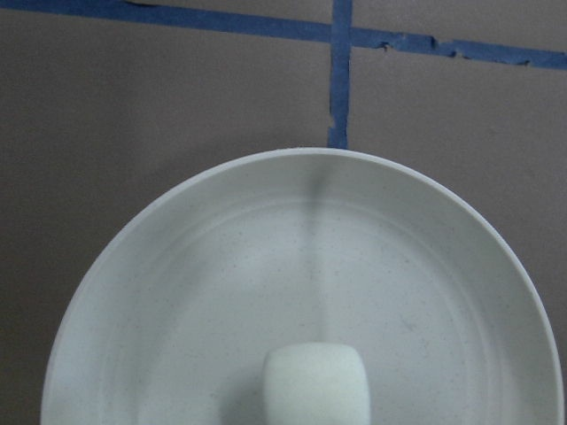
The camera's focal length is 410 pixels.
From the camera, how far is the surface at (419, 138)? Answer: 19.8 centimeters
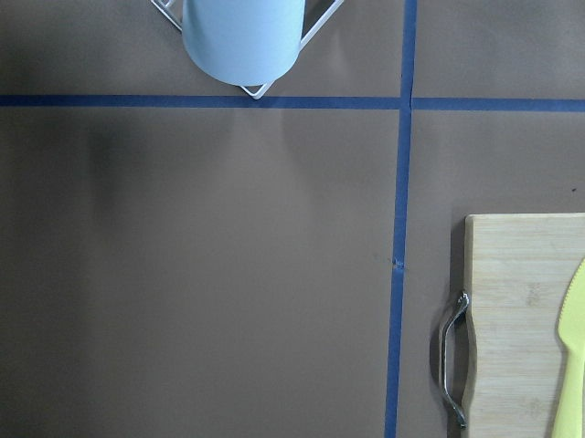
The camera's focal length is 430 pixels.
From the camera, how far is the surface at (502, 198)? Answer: 33.9 centimeters
